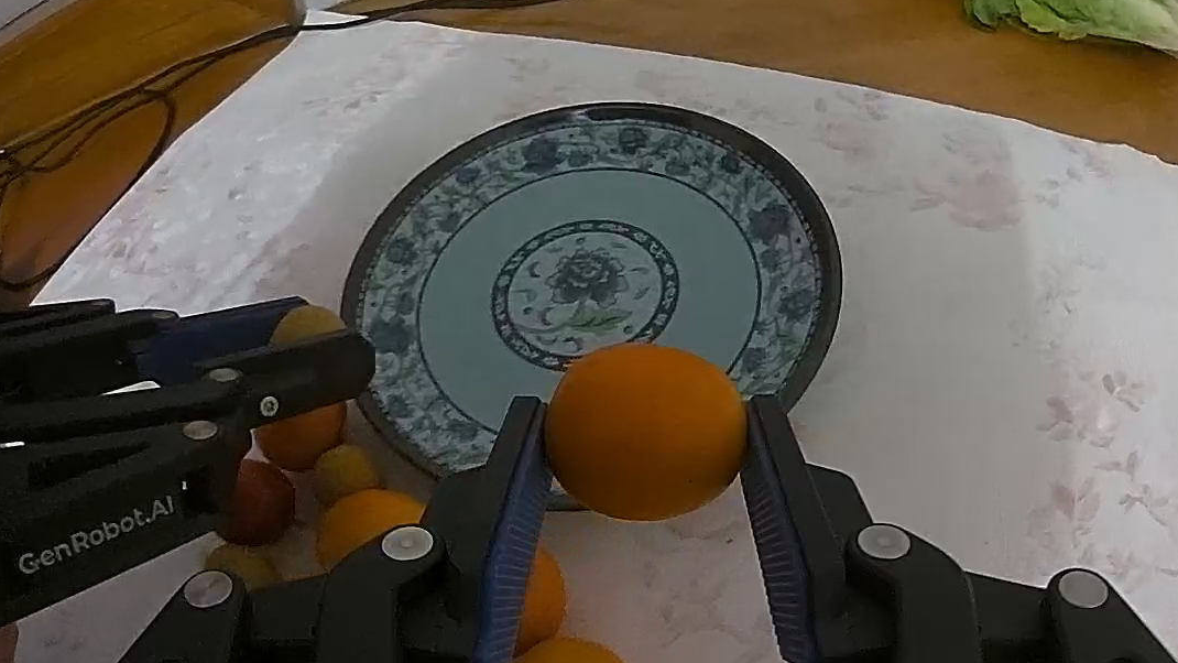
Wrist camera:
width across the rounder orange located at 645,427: 3.3 cm
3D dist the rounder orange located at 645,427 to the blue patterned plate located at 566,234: 16.3 cm
